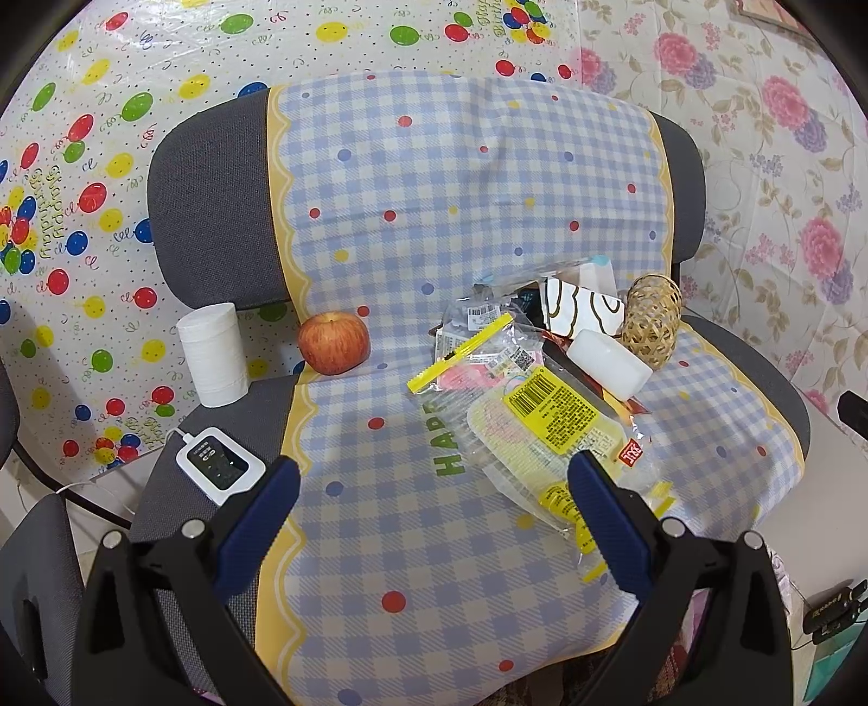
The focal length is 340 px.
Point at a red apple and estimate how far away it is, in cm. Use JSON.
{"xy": [332, 339], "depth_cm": 34.8}
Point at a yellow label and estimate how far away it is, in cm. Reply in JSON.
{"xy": [549, 408], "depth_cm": 25.1}
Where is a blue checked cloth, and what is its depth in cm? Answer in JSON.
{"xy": [423, 589], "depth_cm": 18.1}
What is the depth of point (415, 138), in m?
0.307
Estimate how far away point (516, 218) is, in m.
0.380
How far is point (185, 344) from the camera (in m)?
0.292
